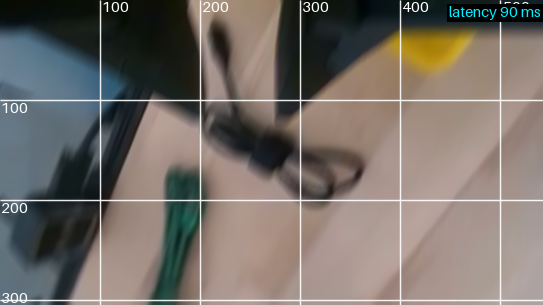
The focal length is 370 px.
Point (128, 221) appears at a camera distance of 0.285 meters.
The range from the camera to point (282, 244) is 0.233 meters.
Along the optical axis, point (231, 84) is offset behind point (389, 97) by 0.031 meters.
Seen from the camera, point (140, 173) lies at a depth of 0.275 meters.
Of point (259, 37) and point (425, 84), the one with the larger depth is point (259, 37).
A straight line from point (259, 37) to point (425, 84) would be 0.101 meters long.
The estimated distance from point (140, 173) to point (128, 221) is 0.043 meters.
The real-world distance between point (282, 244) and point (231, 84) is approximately 0.107 meters.
